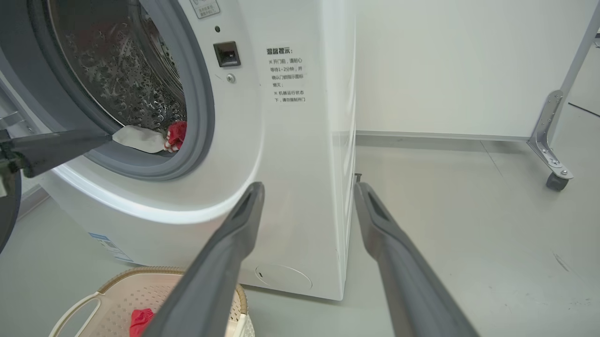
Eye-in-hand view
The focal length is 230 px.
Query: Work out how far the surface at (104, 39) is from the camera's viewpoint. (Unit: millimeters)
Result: About 475 mm
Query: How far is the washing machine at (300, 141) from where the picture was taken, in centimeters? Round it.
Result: About 23 cm
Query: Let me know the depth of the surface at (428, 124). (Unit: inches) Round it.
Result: About 29 in
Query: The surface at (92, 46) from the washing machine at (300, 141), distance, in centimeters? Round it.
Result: About 49 cm
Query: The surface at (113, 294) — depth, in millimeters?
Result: About 391 mm
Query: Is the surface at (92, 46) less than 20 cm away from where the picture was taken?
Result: Nope
